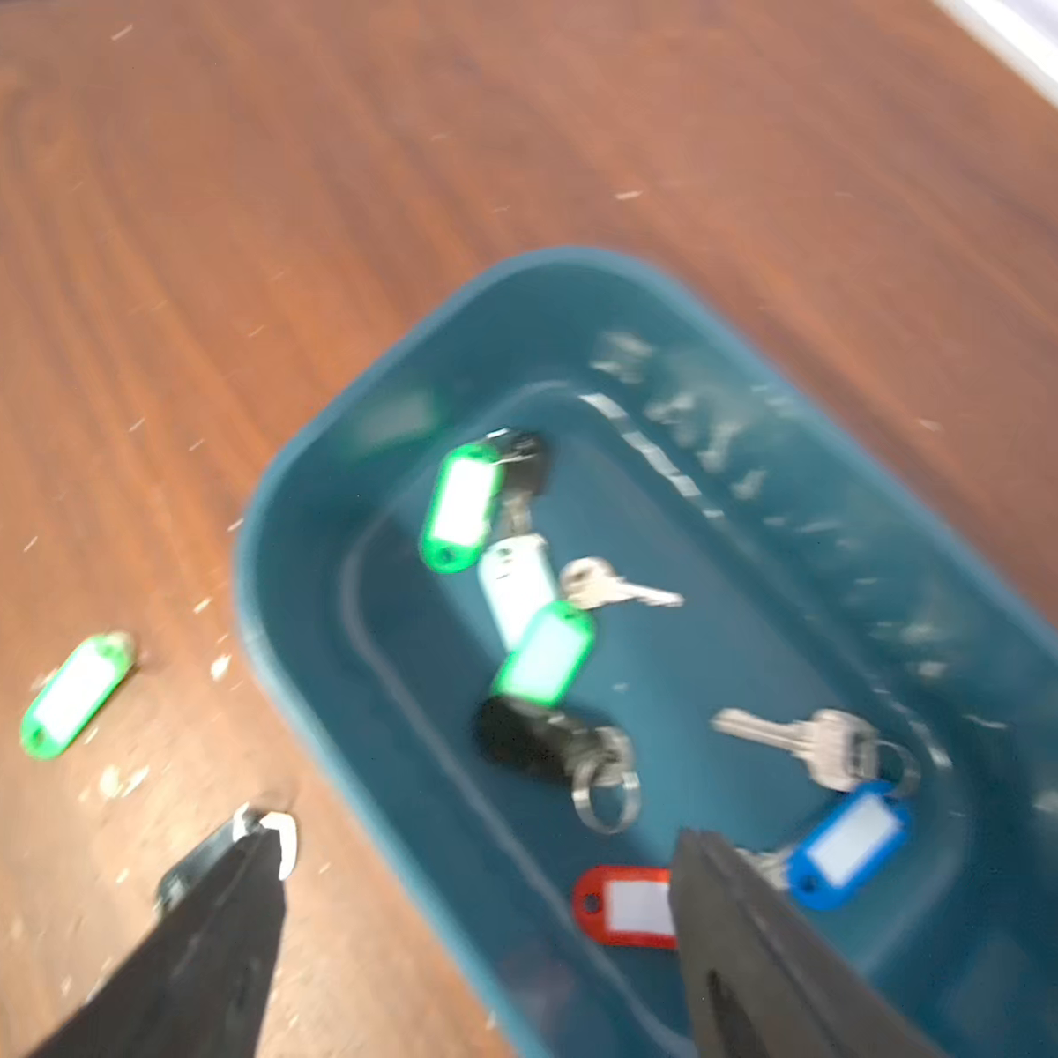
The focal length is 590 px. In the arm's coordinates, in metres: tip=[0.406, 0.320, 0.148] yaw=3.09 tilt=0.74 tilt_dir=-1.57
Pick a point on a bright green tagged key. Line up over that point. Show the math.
Bright green tagged key: at (469, 475)
Spot straight below the gripper: (469, 781)
Error right in the picture ≈ 0.001 m
Error up in the picture ≈ 0.105 m
Picture right, in the arm's axes = (cos(yaw), sin(yaw)) = (cos(3.09), sin(3.09)) = (-0.999, 0.052)
Picture up, in the arm's axes = (-sin(yaw), cos(yaw)) = (-0.052, -0.999)
Move = error right * picture right + error up * picture up = 0.001 * (-0.999, 0.052) + 0.105 * (-0.052, -0.999) = (-0.006, -0.105) m
Target = tip + move = (0.406, 0.320) + (-0.006, -0.105) = (0.400, 0.215) m
Length of the move = sqrt((-0.006)^2 + (-0.105)^2) = 0.105 m
Lined up before moving (within 0.02 m)? 0.105 >= 0.02, so no
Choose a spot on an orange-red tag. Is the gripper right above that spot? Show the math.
Orange-red tag: at (622, 912)
Spot straight below the gripper: (469, 781)
Error right in the picture ≈ 0.052 m
Error up in the picture ≈ -0.037 m
Picture right, in the arm's axes = (cos(yaw), sin(yaw)) = (cos(3.09), sin(3.09)) = (-0.999, 0.052)
Picture up, in the arm's axes = (-sin(yaw), cos(yaw)) = (-0.052, -0.999)
Move = error right * picture right + error up * picture up = 0.052 * (-0.999, 0.052) + (-0.037) * (-0.052, -0.999) = (-0.050, 0.040) m
Target = tip + move = (0.406, 0.320) + (-0.050, 0.040) = (0.356, 0.360) m
Length of the move = sqrt((-0.050)^2 + 0.040^2) = 0.064 m
Lined up (within 0.02 m)? 0.064 >= 0.02, so no
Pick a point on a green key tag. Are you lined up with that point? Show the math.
Green key tag: at (93, 670)
Spot straight below the gripper: (469, 781)
Error right in the picture ≈ -0.148 m
Error up in the picture ≈ 0.036 m
Picture right, in the arm's axes = (cos(yaw), sin(yaw)) = (cos(3.09), sin(3.09)) = (-0.999, 0.052)
Picture up, in the arm's axes = (-sin(yaw), cos(yaw)) = (-0.052, -0.999)
Move = error right * picture right + error up * picture up = -0.148 * (-0.999, 0.052) + 0.036 * (-0.052, -0.999) = (0.146, -0.044) m
Target = tip + move = (0.406, 0.320) + (0.146, -0.044) = (0.552, 0.276) m
Length of the move = sqrt(0.146^2 + (-0.044)^2) = 0.152 m
Lined up (within 0.02 m)? 0.152 >= 0.02, so no
